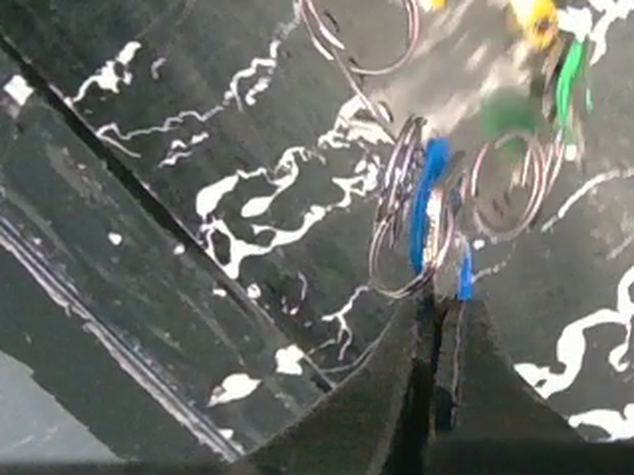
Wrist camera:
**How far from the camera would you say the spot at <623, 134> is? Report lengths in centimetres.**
approx. 31.7 cm

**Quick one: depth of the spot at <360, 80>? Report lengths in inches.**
approx. 13.4 in

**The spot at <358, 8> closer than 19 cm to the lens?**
no

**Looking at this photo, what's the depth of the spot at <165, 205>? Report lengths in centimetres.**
approx. 39.2 cm

